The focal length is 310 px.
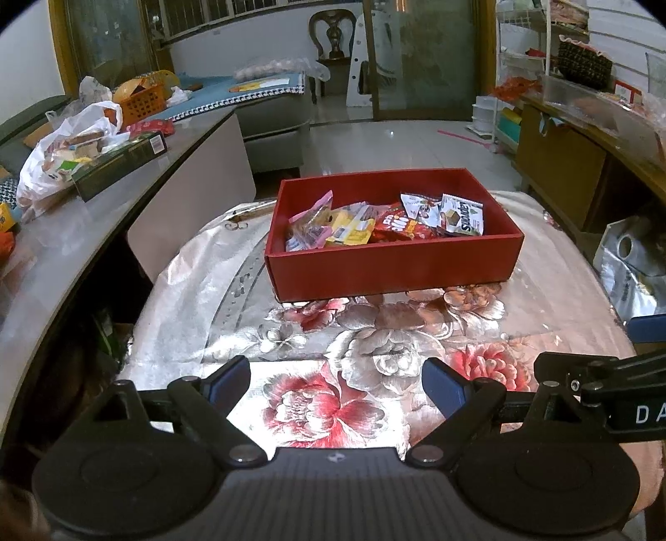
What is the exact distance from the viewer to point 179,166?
0.46 metres

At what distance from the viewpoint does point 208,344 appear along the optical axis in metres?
0.32

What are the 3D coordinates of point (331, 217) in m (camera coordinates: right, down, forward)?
(-0.005, -0.094, 0.397)

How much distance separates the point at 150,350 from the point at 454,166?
1.28 meters

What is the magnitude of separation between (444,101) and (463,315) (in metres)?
1.91

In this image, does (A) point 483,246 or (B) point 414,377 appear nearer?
(B) point 414,377

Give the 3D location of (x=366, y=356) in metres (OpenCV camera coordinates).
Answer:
(0.030, 0.064, 0.292)

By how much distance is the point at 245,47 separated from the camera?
2267mm

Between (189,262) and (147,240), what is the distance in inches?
2.78

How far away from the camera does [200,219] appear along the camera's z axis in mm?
532

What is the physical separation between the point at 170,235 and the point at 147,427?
1.446 ft

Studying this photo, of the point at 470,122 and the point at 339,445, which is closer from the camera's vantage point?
the point at 339,445

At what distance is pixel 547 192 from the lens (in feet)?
2.41

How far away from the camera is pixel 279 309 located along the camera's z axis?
0.34 m

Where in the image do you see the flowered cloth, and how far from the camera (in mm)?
(325, 400), 265 mm

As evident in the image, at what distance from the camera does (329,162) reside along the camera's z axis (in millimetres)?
1287

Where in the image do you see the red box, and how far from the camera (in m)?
(396, 266), 0.316 m

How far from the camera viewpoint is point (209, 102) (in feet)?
2.60

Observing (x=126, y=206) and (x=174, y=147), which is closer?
(x=126, y=206)
